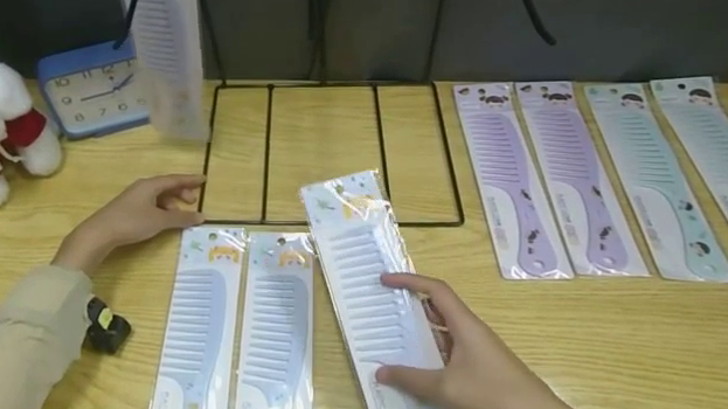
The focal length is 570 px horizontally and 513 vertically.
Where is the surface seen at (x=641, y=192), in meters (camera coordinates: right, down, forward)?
(0.256, -0.015, 0.607)

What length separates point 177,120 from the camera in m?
0.55

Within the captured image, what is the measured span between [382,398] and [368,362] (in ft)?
0.09

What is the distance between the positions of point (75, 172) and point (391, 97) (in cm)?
36.7

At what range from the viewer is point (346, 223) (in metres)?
0.45

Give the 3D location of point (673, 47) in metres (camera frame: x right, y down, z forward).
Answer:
(0.306, -0.179, 0.635)

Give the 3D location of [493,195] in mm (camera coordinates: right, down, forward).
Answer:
(121, -11, 591)

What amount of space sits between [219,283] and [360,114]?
26.5 centimetres

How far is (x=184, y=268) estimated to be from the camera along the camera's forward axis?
52.0 cm

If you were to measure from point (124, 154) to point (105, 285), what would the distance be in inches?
6.73

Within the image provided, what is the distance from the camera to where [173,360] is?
47.1cm

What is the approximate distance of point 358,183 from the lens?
46.1 centimetres

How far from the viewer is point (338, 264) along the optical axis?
44.3 cm

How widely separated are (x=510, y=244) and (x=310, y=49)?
0.30 meters

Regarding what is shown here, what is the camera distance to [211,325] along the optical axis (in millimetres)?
490

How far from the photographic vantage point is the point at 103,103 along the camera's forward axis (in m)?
0.59

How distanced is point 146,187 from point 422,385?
0.954ft

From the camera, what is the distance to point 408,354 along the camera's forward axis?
1.381 ft
